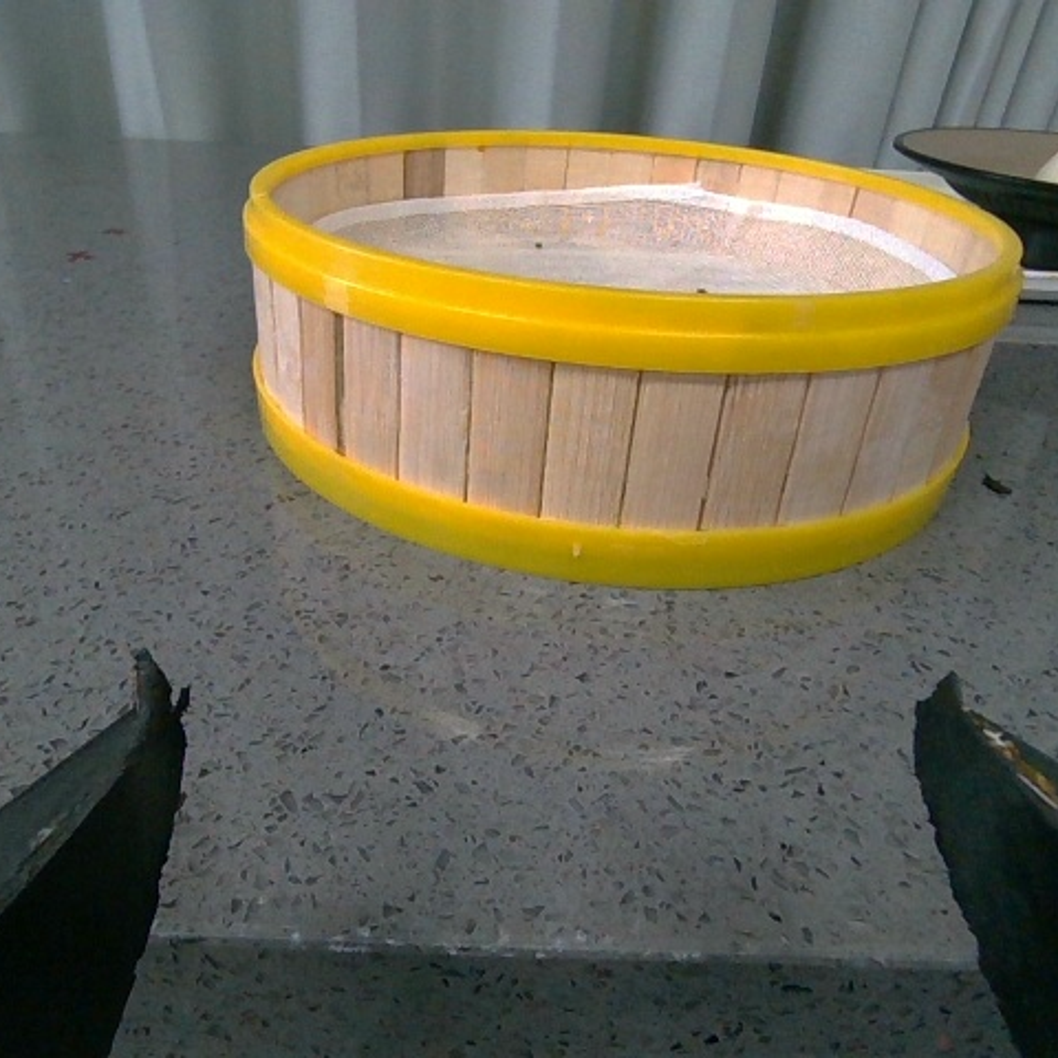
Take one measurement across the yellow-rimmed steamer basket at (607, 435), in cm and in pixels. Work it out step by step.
Physical span ≈ 17.9 cm
Edge pixels: (259, 330), (976, 389)
Span in pixels = √((976 - 259)² + (389 - 330)²) = 719 px
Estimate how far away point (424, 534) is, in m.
0.209
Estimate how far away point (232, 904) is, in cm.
12.9
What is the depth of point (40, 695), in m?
0.164
